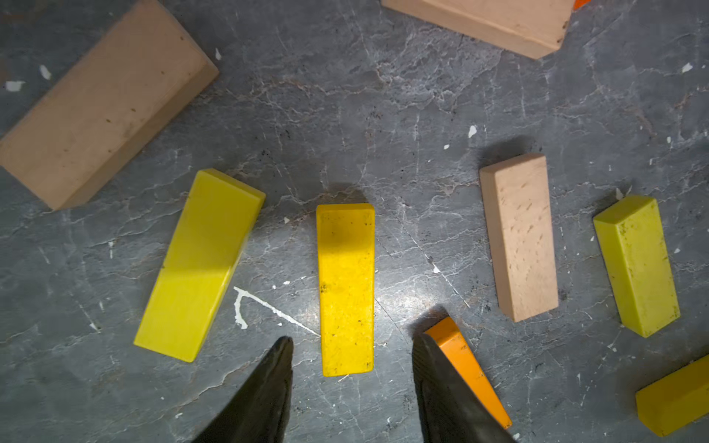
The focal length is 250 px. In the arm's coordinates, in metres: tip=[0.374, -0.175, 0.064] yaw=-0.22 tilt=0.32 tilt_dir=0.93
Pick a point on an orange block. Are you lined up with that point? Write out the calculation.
Orange block: pixel (447, 334)
Going straight down, the gripper lands at: (344, 302)
Offset right in the picture ≈ 0.060 m
Offset up in the picture ≈ -0.026 m
Picture right, in the arm's axes = (cos(yaw), sin(yaw)) = (cos(-0.22), sin(-0.22)) = (0.976, -0.218)
Picture up, in the arm's axes = (-sin(yaw), cos(yaw)) = (0.218, 0.976)
Move = offset right × picture right + offset up × picture up = 0.060 × (0.976, -0.218) + (-0.026) × (0.218, 0.976) = (0.053, -0.038) m
Goal = tip + move = (0.374, -0.175) + (0.053, -0.038) = (0.427, -0.213) m
Distance to move = √(0.053² + (-0.038)²) = 0.065 m
Lined up (within 0.02 m)? 0.065 ≥ 0.02, so no
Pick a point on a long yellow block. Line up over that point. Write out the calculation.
Long yellow block: pixel (629, 225)
Going straight down, the gripper lands at: (344, 302)
Offset right in the picture ≈ 0.168 m
Offset up in the picture ≈ 0.032 m
Picture right, in the arm's axes = (cos(yaw), sin(yaw)) = (cos(-0.22), sin(-0.22)) = (0.976, -0.218)
Picture up, in the arm's axes = (-sin(yaw), cos(yaw)) = (0.218, 0.976)
Move = offset right × picture right + offset up × picture up = 0.168 × (0.976, -0.218) + 0.032 × (0.218, 0.976) = (0.171, -0.005) m
Goal = tip + move = (0.374, -0.175) + (0.171, -0.005) = (0.545, -0.180) m
Distance to move = √(0.171² + (-0.005)²) = 0.171 m
Already lined up (within 0.02 m)? 0.171 ≥ 0.02, so no
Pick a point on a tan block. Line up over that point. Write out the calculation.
Tan block: pixel (513, 182)
Going straight down, the gripper lands at: (344, 302)
Offset right in the picture ≈ 0.089 m
Offset up in the picture ≈ 0.057 m
Picture right, in the arm's axes = (cos(yaw), sin(yaw)) = (cos(-0.22), sin(-0.22)) = (0.976, -0.218)
Picture up, in the arm's axes = (-sin(yaw), cos(yaw)) = (0.218, 0.976)
Move = offset right × picture right + offset up × picture up = 0.089 × (0.976, -0.218) + 0.057 × (0.218, 0.976) = (0.099, 0.036) m
Goal = tip + move = (0.374, -0.175) + (0.099, 0.036) = (0.473, -0.139) m
Distance to move = √(0.099² + 0.036²) = 0.105 m
Already lined up (within 0.02 m)? 0.105 ≥ 0.02, so no
